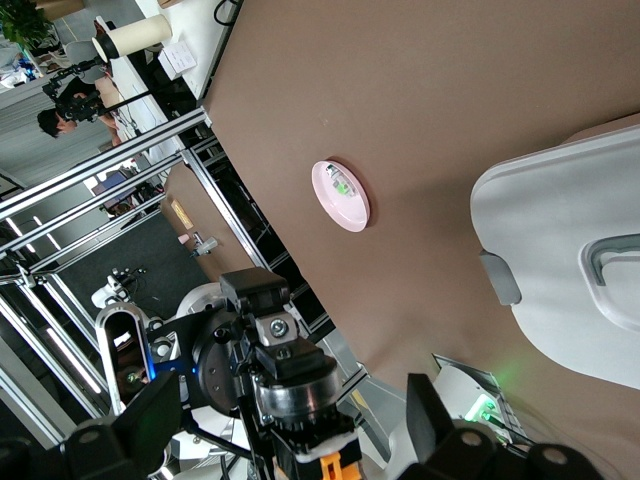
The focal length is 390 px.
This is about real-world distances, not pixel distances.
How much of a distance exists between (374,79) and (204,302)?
18.02 inches

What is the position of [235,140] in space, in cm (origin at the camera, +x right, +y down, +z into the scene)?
(-28.7, -33.3, 127.2)

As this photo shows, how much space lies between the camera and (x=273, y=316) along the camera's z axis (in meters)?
0.184

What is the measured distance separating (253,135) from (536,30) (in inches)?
33.52

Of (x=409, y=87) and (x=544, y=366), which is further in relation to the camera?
(x=544, y=366)

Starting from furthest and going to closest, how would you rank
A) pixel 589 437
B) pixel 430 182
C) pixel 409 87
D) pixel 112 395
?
1. pixel 589 437
2. pixel 430 182
3. pixel 409 87
4. pixel 112 395

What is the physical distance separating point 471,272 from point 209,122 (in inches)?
41.52

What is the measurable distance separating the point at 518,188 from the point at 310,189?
28.83 inches

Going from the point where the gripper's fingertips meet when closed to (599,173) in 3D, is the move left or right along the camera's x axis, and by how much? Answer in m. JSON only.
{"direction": "right", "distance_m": 0.209}

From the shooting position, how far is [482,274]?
0.678 metres

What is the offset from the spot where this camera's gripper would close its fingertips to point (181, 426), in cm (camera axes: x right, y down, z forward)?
(-9.4, 7.7, 12.0)

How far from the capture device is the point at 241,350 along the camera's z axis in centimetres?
20.9

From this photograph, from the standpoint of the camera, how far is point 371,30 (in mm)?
568

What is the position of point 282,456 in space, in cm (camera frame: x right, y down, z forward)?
(-1.7, 8.9, 16.0)

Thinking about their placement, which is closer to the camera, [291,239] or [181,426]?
[181,426]

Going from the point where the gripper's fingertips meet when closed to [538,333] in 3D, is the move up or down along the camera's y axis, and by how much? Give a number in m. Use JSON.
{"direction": "down", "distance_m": 0.038}

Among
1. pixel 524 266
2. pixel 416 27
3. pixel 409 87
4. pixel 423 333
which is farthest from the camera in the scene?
pixel 423 333

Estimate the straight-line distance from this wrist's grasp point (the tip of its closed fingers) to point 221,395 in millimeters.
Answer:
121

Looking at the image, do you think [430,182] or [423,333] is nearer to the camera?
[430,182]

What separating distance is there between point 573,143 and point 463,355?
2.284ft

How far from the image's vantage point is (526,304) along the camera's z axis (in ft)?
1.313

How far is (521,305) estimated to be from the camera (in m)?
0.406

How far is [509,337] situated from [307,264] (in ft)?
2.613

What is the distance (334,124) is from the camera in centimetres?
77.5

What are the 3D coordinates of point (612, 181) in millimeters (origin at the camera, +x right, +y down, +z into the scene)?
(205, -43, 271)

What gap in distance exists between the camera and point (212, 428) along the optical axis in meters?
0.295

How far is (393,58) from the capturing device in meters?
0.565
